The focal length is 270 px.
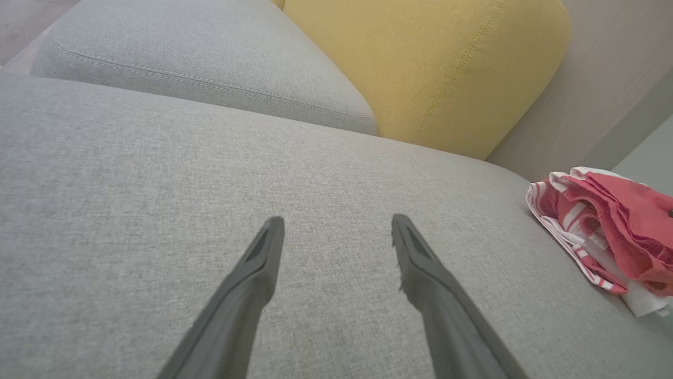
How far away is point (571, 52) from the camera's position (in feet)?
1.95

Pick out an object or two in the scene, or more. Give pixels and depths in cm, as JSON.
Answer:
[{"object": "yellow back cushion", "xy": [425, 60], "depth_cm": 54.8}, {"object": "garment", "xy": [615, 227], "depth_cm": 27.3}]

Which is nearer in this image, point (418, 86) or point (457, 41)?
point (457, 41)

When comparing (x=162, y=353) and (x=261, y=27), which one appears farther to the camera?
(x=261, y=27)

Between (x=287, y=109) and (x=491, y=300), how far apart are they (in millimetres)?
399

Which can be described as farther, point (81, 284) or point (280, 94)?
point (280, 94)

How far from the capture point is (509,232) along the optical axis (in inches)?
11.03

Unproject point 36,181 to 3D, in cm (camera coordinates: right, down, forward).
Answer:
(-14.6, -0.4, 12.5)

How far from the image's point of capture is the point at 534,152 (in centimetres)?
64.9

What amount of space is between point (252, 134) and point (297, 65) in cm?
33.5

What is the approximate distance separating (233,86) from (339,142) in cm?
22.1

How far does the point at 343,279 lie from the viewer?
0.15 metres

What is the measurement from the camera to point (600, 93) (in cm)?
54.9

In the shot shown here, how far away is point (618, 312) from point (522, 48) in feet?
1.51

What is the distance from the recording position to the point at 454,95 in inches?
21.01

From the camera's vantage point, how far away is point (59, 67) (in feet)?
1.05

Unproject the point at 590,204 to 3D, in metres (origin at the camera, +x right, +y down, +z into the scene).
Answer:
(0.290, 0.017, 0.302)

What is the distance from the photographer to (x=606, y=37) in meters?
0.54
